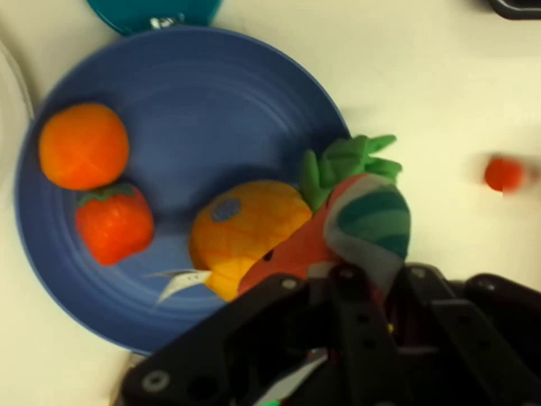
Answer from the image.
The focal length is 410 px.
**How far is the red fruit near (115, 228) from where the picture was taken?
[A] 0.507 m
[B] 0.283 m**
B

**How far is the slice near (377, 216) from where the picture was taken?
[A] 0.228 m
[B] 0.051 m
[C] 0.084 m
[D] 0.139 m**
D

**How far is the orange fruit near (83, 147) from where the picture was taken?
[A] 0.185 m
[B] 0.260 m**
B

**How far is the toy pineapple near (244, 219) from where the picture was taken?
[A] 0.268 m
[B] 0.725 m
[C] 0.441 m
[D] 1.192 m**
A

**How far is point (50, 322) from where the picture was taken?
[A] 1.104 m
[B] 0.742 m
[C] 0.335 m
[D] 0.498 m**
C

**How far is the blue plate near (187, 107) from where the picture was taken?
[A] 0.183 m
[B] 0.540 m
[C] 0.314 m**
C

